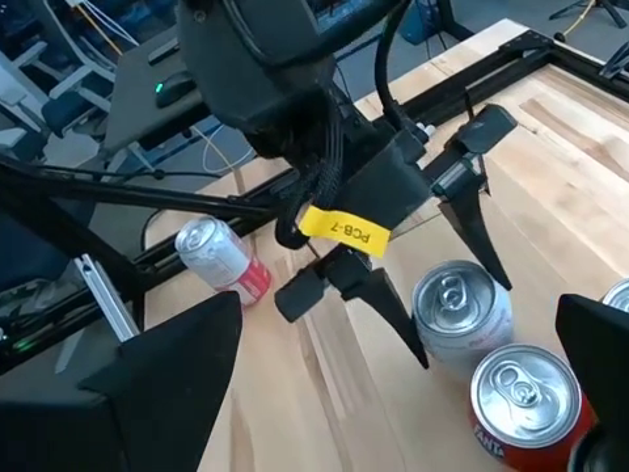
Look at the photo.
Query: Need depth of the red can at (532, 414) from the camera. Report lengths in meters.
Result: Looks like 0.212 m.
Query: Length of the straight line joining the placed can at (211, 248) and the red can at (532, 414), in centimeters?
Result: I get 38.2 cm.
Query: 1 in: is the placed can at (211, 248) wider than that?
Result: yes
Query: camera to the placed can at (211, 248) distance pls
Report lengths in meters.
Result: The placed can at (211, 248) sits about 0.480 m away.
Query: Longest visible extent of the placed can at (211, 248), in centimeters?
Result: About 12.7 cm.
